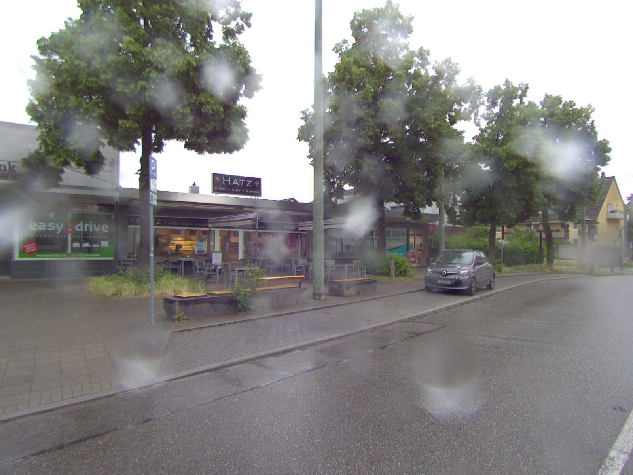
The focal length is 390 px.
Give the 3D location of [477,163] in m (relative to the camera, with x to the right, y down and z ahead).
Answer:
(10.19, -4.52, 25.43)

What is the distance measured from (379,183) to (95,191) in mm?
13222

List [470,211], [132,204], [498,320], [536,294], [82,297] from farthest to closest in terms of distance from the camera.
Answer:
[470,211] → [132,204] → [536,294] → [82,297] → [498,320]

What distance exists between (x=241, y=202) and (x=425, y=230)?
16067mm

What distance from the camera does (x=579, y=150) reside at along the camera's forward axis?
2824 centimetres

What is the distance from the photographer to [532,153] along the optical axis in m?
23.2

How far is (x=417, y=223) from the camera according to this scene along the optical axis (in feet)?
99.5

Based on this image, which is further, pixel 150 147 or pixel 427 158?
pixel 427 158

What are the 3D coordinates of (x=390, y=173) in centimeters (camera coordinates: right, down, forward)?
(362, -304, 1944)

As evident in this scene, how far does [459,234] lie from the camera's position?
39496 millimetres

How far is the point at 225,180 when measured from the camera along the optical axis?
2021 centimetres

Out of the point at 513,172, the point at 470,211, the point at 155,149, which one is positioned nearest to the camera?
the point at 155,149

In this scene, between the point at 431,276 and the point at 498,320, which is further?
the point at 431,276

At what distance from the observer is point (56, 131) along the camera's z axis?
427 inches

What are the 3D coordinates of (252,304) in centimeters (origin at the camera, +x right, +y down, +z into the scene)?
(-156, 156, 932)

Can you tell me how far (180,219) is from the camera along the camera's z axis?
1984 cm

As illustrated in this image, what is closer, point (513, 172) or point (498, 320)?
point (498, 320)

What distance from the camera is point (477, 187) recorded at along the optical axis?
971 inches

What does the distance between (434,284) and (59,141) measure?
12.7 metres

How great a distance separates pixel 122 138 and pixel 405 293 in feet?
32.5

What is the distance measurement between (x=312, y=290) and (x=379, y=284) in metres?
4.12

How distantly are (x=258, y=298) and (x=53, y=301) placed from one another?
5.49 metres

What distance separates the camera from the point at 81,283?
13955mm
